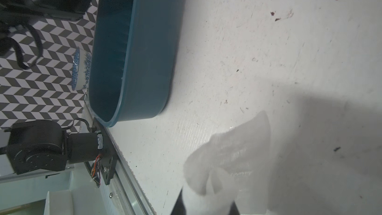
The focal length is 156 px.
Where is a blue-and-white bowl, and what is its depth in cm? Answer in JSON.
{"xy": [80, 68], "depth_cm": 40.3}
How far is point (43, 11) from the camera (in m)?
0.17
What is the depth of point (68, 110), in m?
0.56
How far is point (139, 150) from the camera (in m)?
0.25
